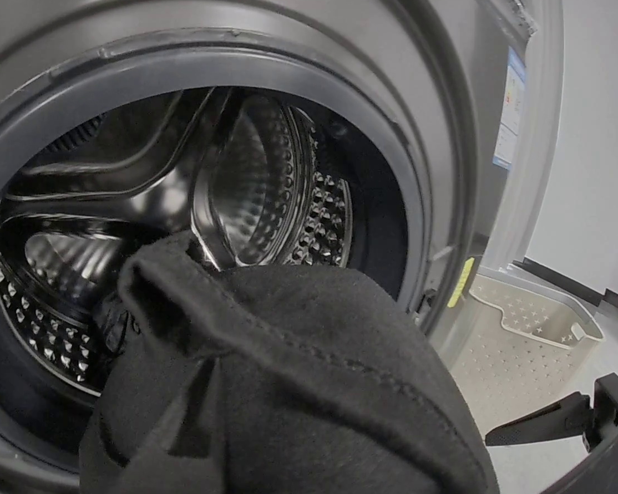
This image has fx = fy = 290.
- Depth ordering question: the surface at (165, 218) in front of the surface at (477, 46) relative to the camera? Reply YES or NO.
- NO
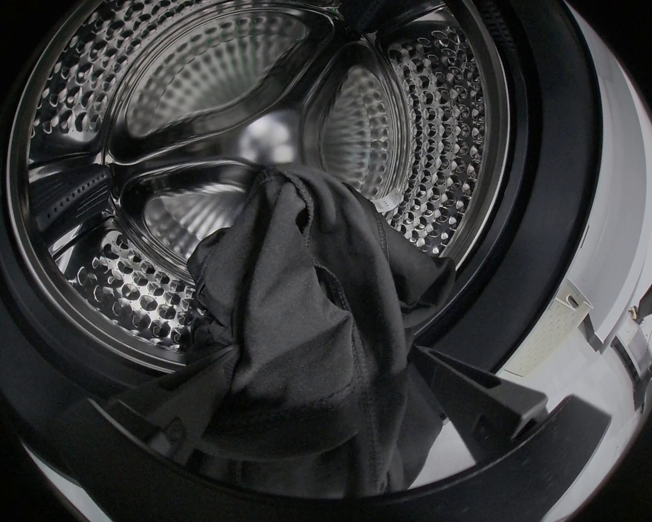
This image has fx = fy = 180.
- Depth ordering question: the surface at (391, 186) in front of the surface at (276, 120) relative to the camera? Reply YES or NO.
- NO
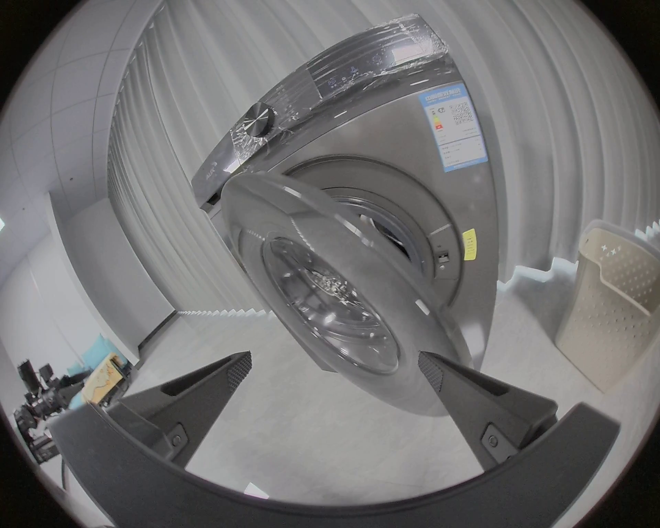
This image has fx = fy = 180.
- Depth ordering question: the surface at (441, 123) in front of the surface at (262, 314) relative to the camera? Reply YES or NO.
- YES
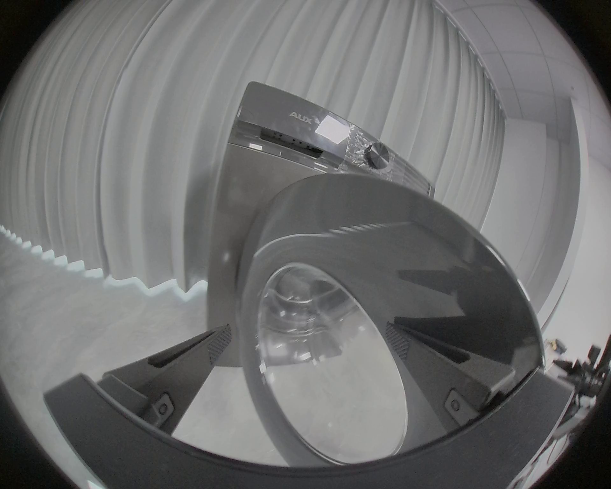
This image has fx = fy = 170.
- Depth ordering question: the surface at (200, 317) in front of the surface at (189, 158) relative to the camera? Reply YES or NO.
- NO
